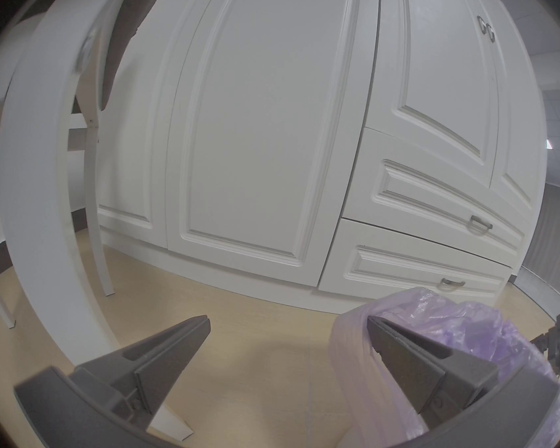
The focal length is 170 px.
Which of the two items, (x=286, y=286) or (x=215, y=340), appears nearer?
(x=215, y=340)

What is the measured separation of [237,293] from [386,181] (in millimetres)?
450

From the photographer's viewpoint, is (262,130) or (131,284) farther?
(131,284)

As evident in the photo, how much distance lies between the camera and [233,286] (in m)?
0.429

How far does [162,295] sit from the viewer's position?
36.0cm

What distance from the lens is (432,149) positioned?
26.4 centimetres

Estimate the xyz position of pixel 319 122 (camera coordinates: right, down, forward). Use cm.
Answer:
(7.2, -18.9, 28.7)

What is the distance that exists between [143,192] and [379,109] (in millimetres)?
567

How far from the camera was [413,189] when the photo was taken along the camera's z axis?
0.965 ft

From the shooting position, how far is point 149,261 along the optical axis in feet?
1.481

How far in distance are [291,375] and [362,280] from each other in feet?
0.853

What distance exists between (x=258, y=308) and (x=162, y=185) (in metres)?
0.384

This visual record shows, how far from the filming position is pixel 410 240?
1.066ft

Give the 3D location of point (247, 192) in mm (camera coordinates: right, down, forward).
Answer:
(-65, -64, 343)

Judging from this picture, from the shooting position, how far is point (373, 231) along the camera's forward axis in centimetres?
33.2

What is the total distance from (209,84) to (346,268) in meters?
0.499

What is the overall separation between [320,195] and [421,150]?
0.779ft

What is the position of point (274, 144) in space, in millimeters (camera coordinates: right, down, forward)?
(-10, -150, 310)

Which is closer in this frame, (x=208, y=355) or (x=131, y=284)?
(x=208, y=355)

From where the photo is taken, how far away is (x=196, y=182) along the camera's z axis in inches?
13.76

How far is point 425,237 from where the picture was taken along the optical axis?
317 millimetres
